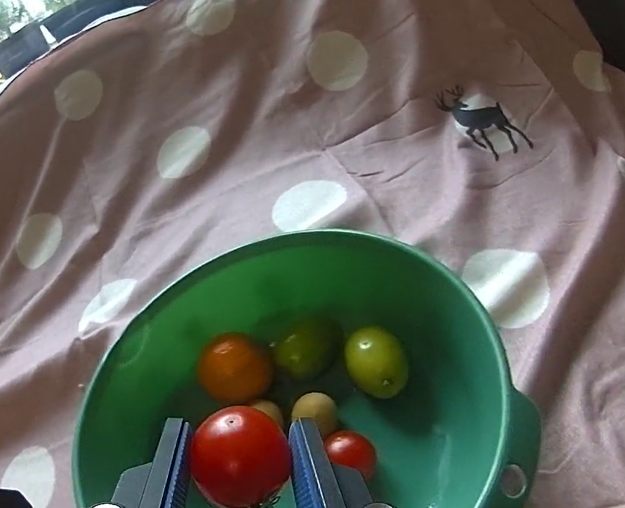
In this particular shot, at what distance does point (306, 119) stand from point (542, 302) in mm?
305

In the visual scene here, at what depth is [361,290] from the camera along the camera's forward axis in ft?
0.841

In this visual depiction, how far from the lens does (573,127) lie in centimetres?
38.3

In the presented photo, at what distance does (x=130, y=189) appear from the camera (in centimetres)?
46.6

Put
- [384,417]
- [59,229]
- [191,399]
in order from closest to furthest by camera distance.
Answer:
[384,417] → [191,399] → [59,229]

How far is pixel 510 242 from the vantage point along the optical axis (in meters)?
0.313

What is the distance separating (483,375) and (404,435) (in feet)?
0.225

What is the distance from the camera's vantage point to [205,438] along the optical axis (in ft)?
0.368

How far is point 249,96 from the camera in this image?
486mm

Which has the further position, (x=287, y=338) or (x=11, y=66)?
(x=11, y=66)

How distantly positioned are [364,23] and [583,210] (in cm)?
29.4

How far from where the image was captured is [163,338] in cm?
25.3

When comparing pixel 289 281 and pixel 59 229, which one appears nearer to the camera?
pixel 289 281

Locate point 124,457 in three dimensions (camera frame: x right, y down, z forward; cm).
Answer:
(-10.1, 11.0, 20.9)

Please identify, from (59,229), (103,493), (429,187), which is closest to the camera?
(103,493)

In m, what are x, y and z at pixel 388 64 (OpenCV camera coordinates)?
(0.086, -0.202, 0.443)

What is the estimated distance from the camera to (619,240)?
0.282m

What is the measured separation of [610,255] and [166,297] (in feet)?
1.005

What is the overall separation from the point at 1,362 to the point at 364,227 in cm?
35.6

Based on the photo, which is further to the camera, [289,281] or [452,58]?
[452,58]

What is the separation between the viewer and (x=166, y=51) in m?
0.505

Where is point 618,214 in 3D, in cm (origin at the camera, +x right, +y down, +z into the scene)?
(24.3, -4.0, 29.1)

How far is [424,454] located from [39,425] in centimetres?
29.3
